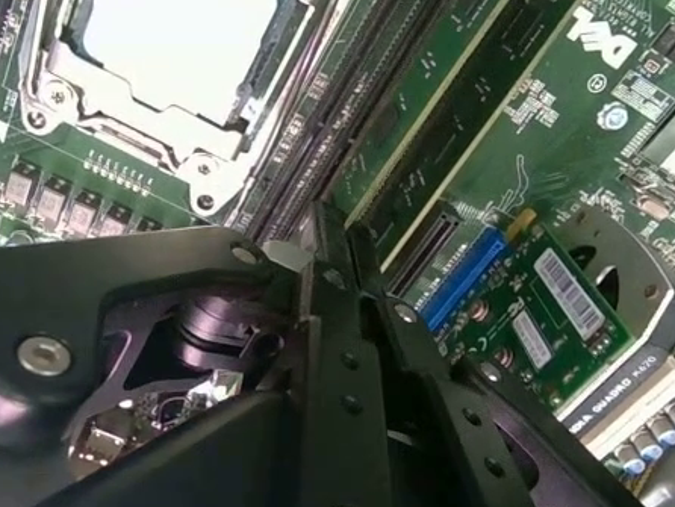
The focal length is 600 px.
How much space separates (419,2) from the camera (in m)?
0.16

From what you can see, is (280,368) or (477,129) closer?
(280,368)

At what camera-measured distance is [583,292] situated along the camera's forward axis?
15.1cm

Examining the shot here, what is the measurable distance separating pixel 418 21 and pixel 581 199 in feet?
0.25

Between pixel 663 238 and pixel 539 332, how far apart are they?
0.07m

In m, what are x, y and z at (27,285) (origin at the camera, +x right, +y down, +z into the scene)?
(-0.042, 0.004, 0.078)

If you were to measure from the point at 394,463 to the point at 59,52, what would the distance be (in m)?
0.14

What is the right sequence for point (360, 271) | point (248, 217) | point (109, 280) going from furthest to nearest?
point (248, 217), point (360, 271), point (109, 280)

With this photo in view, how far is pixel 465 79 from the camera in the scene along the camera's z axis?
0.17 metres

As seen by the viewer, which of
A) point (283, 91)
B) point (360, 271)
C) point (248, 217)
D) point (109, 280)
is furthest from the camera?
point (248, 217)

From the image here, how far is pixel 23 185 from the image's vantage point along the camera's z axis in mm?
178

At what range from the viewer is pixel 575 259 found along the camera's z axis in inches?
6.53

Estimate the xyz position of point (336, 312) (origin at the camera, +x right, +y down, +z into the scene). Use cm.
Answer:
(0.0, 1.1, 11.4)

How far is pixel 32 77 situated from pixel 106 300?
0.11 metres

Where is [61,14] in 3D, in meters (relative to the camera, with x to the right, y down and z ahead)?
(-0.074, -0.064, 0.156)

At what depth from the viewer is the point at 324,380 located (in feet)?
0.28

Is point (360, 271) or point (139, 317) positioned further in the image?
point (360, 271)

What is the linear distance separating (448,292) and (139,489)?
15.1 cm

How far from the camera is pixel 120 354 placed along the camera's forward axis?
95mm

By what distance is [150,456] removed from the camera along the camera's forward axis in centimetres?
6.8

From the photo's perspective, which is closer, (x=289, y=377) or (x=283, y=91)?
(x=289, y=377)

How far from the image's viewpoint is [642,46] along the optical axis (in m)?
0.17
